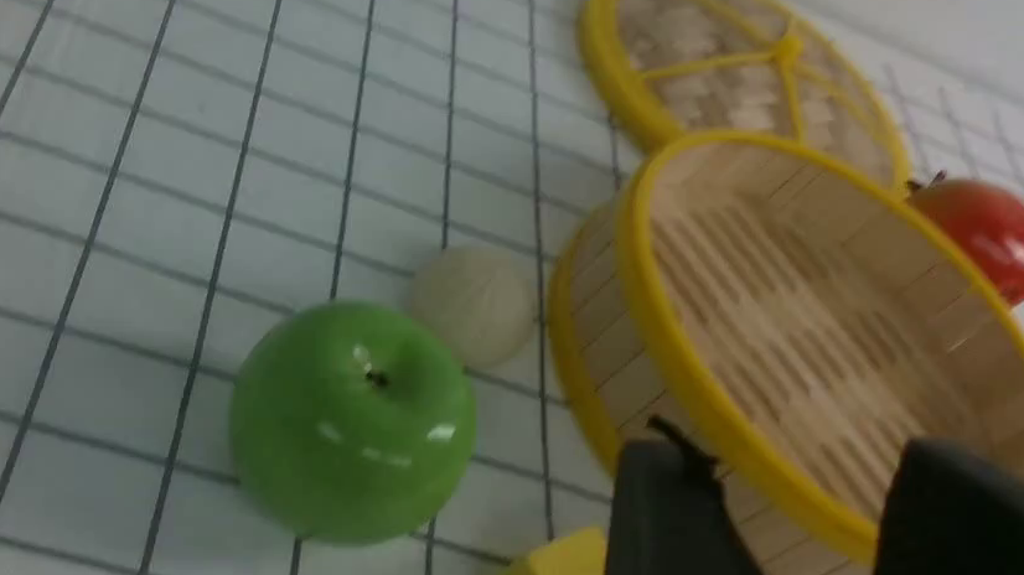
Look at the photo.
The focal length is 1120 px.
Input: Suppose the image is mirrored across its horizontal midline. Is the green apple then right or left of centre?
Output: left
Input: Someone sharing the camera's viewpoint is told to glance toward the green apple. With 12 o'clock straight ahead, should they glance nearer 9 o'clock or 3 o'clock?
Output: 9 o'clock
